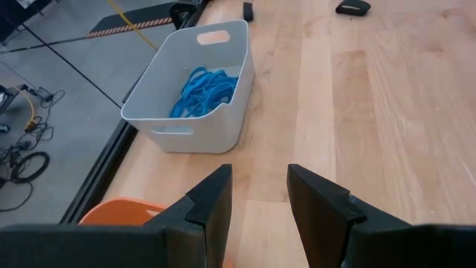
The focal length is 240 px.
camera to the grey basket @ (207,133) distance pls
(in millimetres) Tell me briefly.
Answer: It's about 282 mm away.
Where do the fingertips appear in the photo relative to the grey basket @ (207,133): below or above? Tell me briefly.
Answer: In the photo, the fingertips are below the grey basket @ (207,133).
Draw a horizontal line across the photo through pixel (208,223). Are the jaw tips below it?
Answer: No.
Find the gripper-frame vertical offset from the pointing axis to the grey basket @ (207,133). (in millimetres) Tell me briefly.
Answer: Move the gripper 38 mm down.
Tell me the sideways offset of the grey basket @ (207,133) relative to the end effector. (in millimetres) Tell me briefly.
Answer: Best guess: 49 mm to the left.
